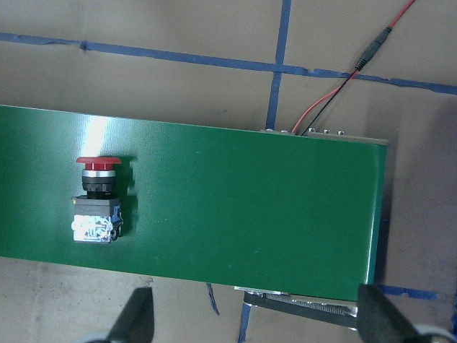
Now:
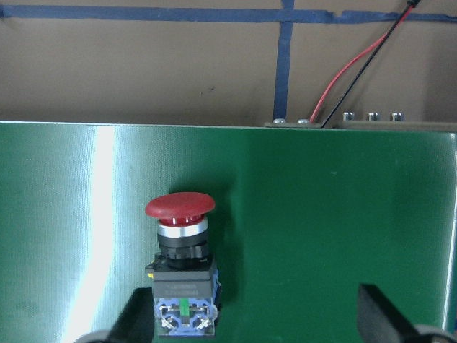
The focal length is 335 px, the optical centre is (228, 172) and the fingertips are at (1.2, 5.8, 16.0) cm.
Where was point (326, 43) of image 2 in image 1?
[303, 88]
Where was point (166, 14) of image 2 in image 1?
[199, 59]
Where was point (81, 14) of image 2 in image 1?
[141, 53]
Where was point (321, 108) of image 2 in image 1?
[297, 129]
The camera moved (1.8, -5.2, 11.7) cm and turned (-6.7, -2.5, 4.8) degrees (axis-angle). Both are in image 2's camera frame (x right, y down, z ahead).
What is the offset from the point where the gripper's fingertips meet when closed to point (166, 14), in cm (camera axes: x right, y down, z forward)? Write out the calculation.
Match in image 1: (199, 59)
Lens distortion: small
Without the rotation = (199, 59) rotated by (6.7, 2.5, -4.8) degrees = (201, 16)
Disparity in x = 201 - 166 = 35 px
Pixels from centre = 201 - 228 = -27 px
Depth = (focal length * move right - pixels from centre * move ahead) / disparity = (335 * 1.8 - (-27) * 11.7) / 35 = (603 - (-315.9)) / 35 = 918.9 / 35 = 26.3 cm
Right of the camera = (x - centre x) * depth / focal length = (166 - 228) * 26.3 / 335 = -4.9 cm
Down from the camera = (y - centre y) * depth / focal length = (14 - 172) * 26.3 / 335 = -12.4 cm
From the fingertips = (right, down, depth) - fingertips = (-4.9, -12.4, 26.3) - (1.2, 5.8, 16.0) = (-6.1, -18.2, 10.3) cm
Between the fingers? no
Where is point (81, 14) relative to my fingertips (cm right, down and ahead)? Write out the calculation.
Match in image 1: (141, 53)
Lens distortion: small
Without the rotation = (141, 53) rotated by (6.7, 2.5, -4.8) degrees = (141, 16)
Disparity in x = 141 - 81 = 60 px
Pixels from centre = 141 - 228 = -87 px
Depth = (focal length * move right - pixels from centre * move ahead) / disparity = (335 * 1.8 - (-87) * 11.7) / 60 = (603 - (-1017.9)) / 60 = 1620.9 / 60 = 27.0 cm
Right of the camera = (x - centre x) * depth / focal length = (81 - 228) * 27.0 / 335 = -11.8 cm
Down from the camera = (y - centre y) * depth / focal length = (14 - 172) * 27.0 / 335 = -12.7 cm
From the fingertips = (right, down, depth) - fingertips = (-11.8, -12.7, 27.0) - (1.2, 5.8, 16.0) = (-13.0, -18.5, 11.0) cm
Between the fingers? no
